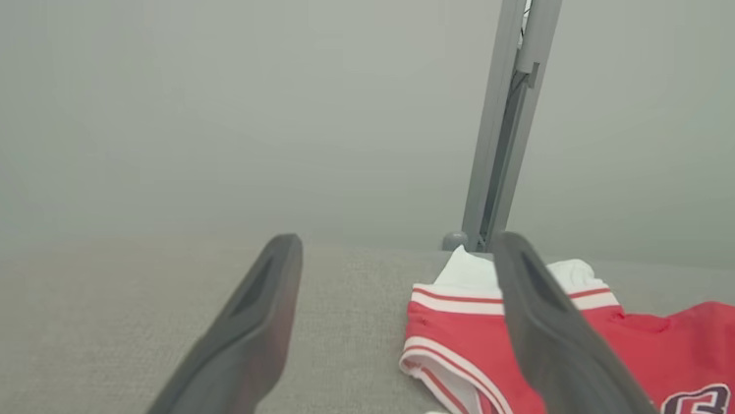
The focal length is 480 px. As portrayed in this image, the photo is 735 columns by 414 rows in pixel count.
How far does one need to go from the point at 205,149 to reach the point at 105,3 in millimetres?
215

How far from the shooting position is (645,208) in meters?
0.717

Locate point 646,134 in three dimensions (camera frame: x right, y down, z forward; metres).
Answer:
(0.402, -0.105, 0.663)

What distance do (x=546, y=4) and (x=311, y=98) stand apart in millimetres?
329

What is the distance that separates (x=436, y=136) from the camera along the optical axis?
2.213 ft

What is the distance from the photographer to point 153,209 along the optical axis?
2.462 ft

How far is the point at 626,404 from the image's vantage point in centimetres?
6.3

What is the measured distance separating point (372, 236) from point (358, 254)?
310mm

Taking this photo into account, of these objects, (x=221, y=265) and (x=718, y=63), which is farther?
(x=718, y=63)

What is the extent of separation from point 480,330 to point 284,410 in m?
0.135

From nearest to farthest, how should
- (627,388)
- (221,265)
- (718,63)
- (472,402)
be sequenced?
(627,388)
(472,402)
(221,265)
(718,63)

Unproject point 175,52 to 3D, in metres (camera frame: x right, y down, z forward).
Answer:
(-0.247, -0.199, 0.642)

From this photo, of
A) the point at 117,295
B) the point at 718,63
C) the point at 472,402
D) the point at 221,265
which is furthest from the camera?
the point at 718,63

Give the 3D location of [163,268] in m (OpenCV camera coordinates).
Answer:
(-0.166, 0.051, 0.407)

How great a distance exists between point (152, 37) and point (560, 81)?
1.767 feet

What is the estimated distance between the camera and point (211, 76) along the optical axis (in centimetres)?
65.3

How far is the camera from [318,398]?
0.913 ft

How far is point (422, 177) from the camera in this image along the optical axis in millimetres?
706

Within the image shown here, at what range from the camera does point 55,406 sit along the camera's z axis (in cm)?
27.2

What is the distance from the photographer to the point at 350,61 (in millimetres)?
634

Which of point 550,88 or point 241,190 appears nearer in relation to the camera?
point 550,88

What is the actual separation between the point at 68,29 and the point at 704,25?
82.2cm

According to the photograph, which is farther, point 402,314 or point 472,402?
point 402,314
